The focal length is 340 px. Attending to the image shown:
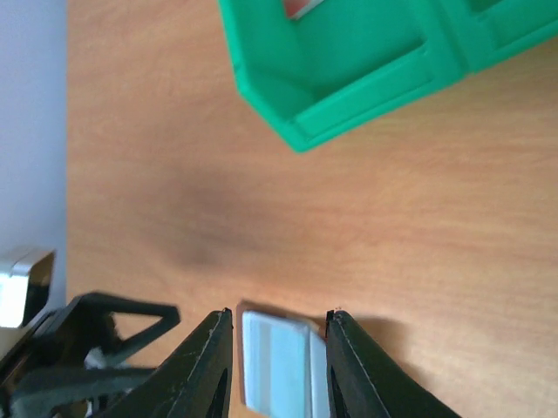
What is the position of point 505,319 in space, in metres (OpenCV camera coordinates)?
(0.137, 0.068, 0.203)

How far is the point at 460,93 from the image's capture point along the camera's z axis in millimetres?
213

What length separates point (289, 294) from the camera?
30.3 cm

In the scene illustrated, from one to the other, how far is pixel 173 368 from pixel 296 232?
0.776 ft

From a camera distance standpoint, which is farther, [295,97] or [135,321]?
[135,321]

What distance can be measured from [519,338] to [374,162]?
0.460 feet

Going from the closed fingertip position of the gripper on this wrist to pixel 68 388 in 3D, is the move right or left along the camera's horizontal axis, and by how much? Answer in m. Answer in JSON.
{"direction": "left", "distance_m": 0.114}

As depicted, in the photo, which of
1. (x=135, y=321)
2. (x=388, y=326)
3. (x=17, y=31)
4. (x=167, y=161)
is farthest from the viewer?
(x=17, y=31)

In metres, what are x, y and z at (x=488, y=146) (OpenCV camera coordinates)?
(0.128, -0.036, 0.205)

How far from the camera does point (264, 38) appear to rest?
248mm

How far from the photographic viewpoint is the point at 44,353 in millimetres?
228

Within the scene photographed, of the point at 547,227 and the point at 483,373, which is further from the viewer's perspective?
the point at 483,373

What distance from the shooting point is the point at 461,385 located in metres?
0.219

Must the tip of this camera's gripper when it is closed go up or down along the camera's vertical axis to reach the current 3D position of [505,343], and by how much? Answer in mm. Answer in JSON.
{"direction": "down", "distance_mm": 48}

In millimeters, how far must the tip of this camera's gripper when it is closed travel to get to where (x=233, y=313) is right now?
267

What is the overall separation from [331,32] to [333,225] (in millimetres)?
149

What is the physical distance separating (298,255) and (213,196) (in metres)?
0.120

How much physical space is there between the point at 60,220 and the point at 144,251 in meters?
0.326

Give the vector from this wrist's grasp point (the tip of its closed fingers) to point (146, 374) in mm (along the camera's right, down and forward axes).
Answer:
(-78, 67, 107)

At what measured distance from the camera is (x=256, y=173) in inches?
12.65

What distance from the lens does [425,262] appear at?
0.755ft

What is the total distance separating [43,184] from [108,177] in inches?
8.86

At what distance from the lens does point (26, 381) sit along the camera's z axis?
0.604ft

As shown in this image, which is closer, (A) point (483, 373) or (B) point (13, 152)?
(A) point (483, 373)

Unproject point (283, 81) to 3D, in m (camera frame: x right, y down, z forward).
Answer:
(0.005, -0.091, 0.250)

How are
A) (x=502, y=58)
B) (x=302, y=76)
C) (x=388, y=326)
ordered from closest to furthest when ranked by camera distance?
(x=502, y=58) → (x=388, y=326) → (x=302, y=76)

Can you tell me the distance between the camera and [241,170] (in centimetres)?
33.3
